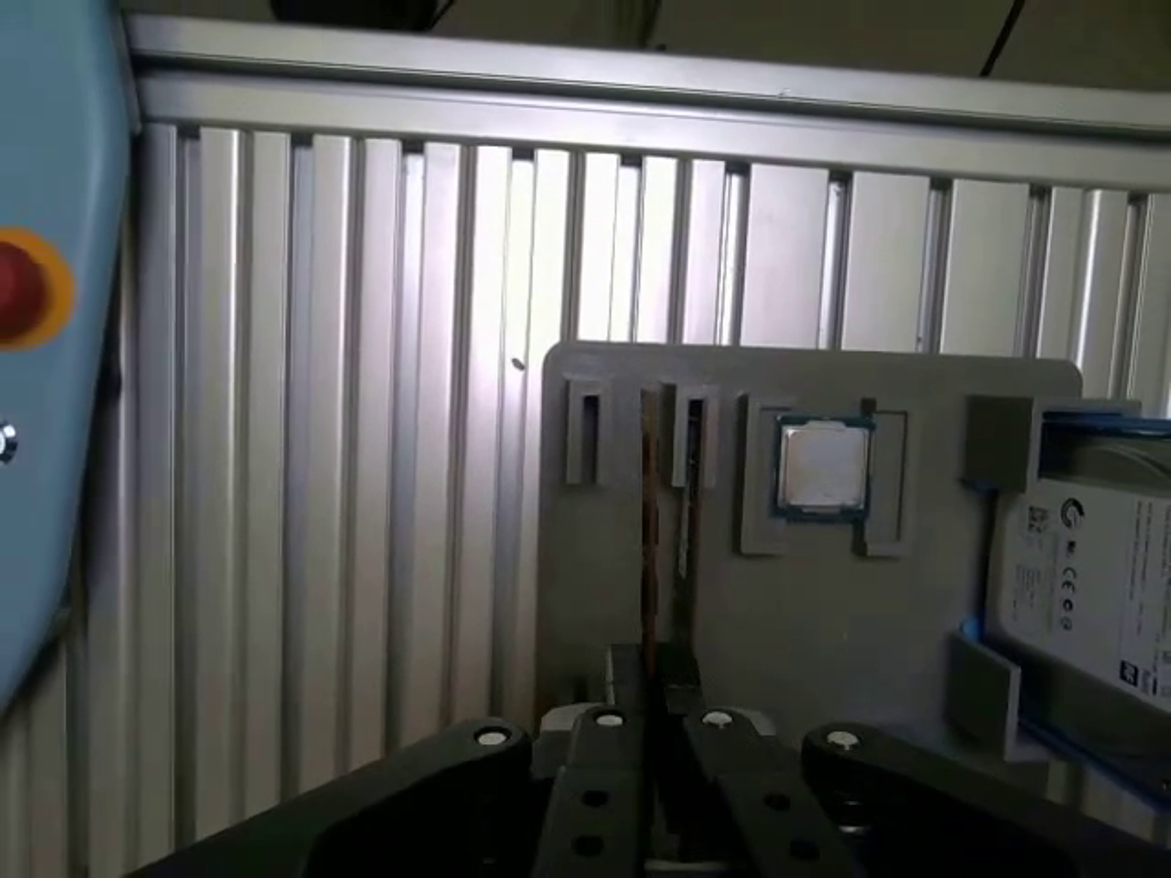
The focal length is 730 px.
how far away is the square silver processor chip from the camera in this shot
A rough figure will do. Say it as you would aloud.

Twenty-six centimetres.

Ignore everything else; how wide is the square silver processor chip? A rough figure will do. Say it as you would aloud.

Three centimetres.

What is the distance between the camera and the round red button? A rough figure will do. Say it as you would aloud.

Twenty-one centimetres.

